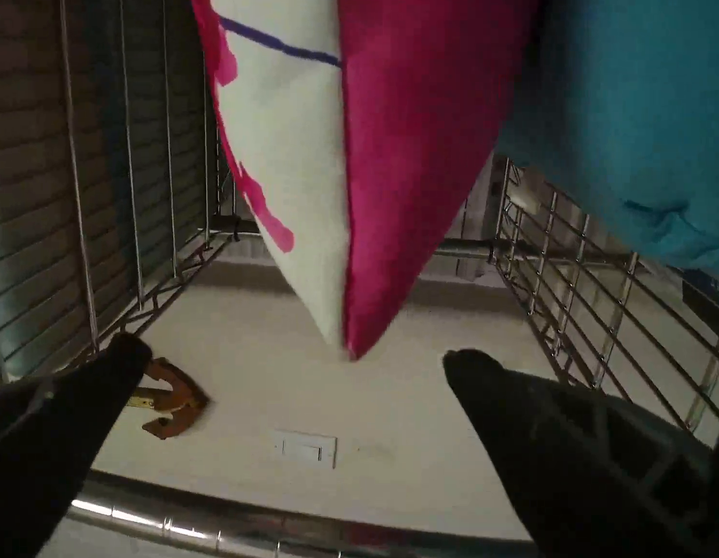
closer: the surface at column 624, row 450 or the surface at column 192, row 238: the surface at column 624, row 450
